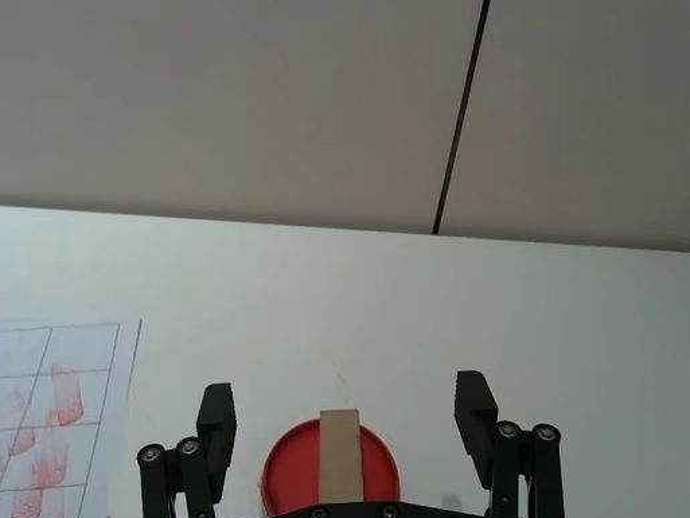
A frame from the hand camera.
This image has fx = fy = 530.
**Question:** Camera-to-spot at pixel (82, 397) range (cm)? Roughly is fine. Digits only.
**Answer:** 29

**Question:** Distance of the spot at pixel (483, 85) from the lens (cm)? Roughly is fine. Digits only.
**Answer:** 34

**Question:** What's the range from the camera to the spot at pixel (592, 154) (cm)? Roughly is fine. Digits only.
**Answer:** 37

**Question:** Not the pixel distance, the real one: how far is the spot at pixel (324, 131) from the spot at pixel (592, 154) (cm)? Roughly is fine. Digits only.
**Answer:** 19

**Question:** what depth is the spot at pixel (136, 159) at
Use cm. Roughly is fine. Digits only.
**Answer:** 38

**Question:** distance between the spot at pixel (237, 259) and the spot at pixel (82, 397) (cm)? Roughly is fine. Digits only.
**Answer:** 14

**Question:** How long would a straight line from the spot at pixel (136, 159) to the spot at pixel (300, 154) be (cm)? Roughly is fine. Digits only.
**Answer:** 12

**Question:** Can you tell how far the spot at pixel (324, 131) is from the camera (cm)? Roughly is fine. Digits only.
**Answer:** 36

